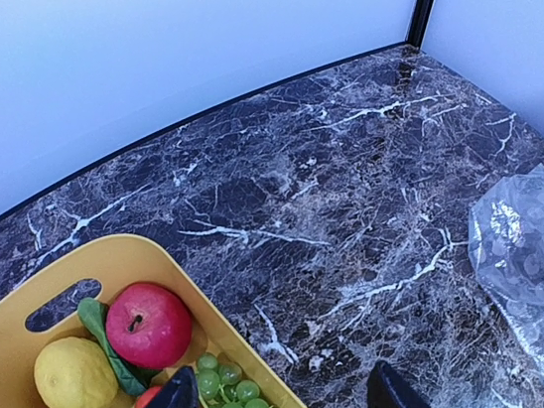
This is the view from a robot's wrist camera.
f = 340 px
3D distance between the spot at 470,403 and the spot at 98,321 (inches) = 14
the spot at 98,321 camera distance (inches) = 10
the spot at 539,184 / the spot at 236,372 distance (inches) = 21
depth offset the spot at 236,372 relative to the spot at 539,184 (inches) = -7
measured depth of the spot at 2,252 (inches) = 14
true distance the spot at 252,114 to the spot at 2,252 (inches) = 16
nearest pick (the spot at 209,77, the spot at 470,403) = spot at 470,403
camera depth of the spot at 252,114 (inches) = 20
